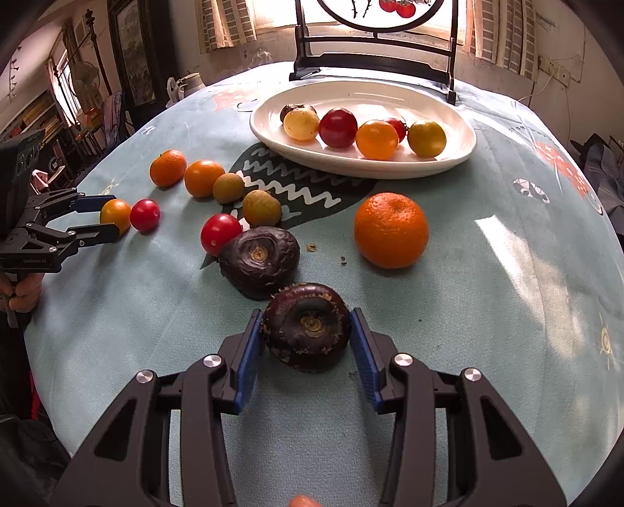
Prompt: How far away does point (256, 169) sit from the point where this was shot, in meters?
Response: roughly 0.221 m

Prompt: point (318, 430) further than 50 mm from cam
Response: yes

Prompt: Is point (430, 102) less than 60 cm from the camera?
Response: yes

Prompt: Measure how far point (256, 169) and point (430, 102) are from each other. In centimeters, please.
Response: roughly 26.1 cm

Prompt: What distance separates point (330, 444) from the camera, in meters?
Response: roughly 0.086 m

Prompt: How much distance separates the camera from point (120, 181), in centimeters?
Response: roughly 25.9 cm

